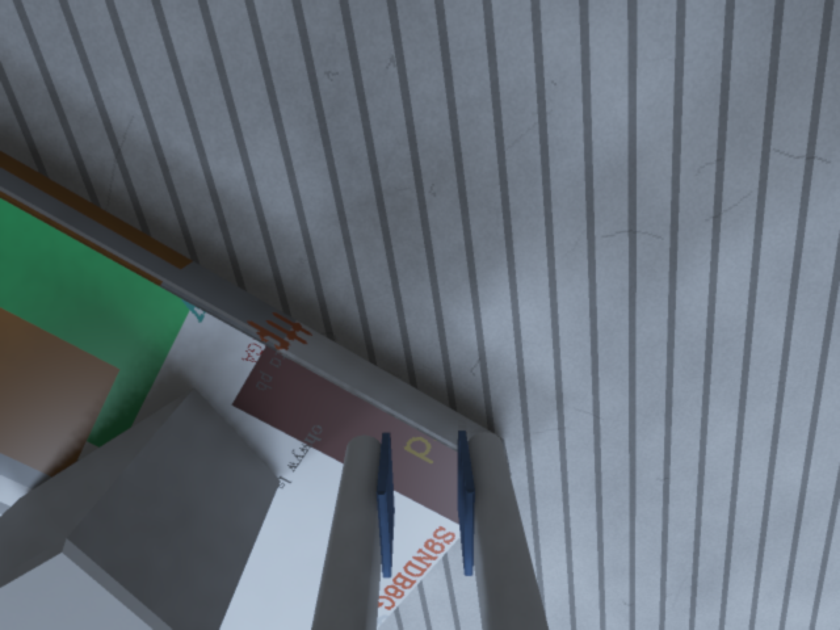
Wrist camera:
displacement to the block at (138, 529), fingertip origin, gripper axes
left: 5.2cm / down: 0.1cm / back: 1.5cm
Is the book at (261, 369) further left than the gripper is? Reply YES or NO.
YES
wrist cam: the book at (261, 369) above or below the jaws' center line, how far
up: 1.1cm
